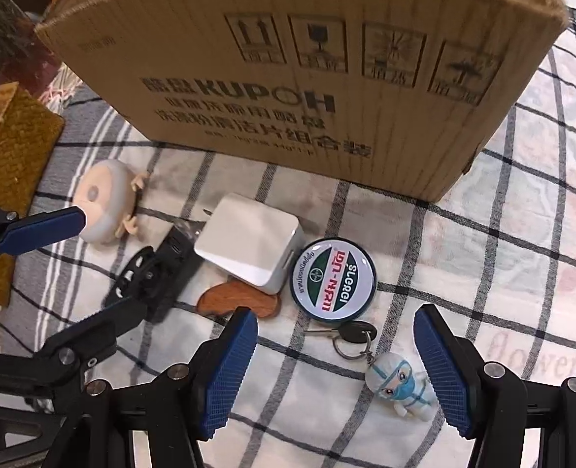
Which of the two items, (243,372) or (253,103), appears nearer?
(243,372)

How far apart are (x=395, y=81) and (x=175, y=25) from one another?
7.7cm

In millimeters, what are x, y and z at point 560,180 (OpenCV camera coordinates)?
(202, -41, 157)

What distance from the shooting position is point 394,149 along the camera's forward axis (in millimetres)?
124

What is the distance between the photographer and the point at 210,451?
173mm

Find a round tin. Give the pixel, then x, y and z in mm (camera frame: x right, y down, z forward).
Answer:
(334,284), at (25, 27, 163)

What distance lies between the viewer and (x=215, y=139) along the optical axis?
0.612ft

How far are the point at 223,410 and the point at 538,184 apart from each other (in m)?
0.233

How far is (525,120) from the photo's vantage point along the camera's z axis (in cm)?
17.2

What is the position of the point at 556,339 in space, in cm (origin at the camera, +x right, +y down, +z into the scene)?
(17.9, 7.4, 13.7)

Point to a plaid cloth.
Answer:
[503,267]

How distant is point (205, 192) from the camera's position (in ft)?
0.702

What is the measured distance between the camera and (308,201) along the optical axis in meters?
0.195

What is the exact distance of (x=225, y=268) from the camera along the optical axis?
16.6 cm

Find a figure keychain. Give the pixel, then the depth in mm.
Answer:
[397,384], 138 mm

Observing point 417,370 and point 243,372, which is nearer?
point 243,372

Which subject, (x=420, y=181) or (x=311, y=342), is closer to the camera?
(x=420, y=181)

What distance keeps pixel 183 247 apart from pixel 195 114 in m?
0.082

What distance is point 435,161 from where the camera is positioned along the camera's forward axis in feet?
0.391
